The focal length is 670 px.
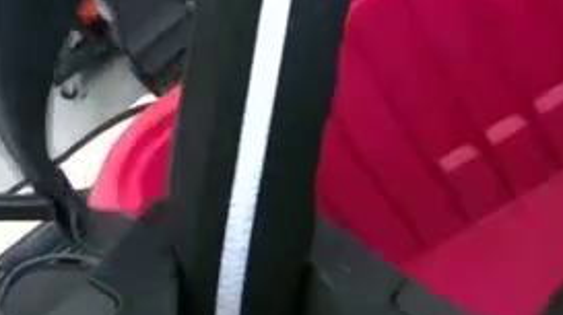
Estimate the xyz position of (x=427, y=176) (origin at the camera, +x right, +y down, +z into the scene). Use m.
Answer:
(0.083, 0.010, 0.417)

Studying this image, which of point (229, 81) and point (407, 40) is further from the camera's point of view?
point (407, 40)

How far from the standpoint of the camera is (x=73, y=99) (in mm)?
2699

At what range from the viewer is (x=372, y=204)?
0.419 m

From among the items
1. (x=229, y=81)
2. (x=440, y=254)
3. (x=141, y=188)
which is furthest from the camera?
(x=440, y=254)

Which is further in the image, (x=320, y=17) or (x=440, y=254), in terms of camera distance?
(x=440, y=254)

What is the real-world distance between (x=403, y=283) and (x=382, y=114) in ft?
1.009

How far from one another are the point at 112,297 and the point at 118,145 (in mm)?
297

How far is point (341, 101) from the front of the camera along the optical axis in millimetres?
367

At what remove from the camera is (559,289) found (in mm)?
390

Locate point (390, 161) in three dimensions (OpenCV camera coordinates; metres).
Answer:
(0.060, 0.002, 0.402)

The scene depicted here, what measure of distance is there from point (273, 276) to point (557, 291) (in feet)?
1.142

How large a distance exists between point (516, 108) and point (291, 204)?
35.4 cm

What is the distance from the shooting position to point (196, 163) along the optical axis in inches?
3.01

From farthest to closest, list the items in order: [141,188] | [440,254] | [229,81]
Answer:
[440,254]
[141,188]
[229,81]

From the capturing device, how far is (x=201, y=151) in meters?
0.075

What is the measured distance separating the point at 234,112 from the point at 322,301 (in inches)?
0.90

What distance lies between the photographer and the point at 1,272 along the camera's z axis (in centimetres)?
66.2

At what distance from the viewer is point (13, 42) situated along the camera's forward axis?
0.363ft

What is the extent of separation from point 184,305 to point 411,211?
0.363 metres

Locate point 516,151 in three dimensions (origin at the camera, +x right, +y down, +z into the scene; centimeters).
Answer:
(13.5, -0.5, 42.4)

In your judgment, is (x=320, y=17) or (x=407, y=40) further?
(x=407, y=40)

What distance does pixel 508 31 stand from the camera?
1.214 ft
